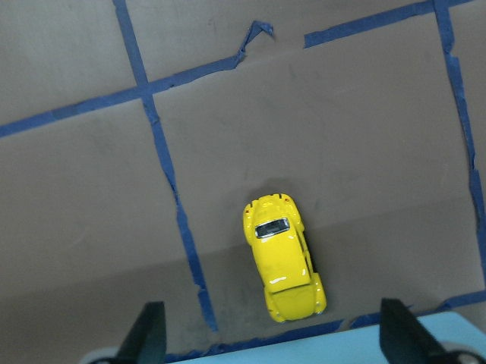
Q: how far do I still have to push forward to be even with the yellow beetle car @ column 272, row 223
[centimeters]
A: about 11.2 centimeters
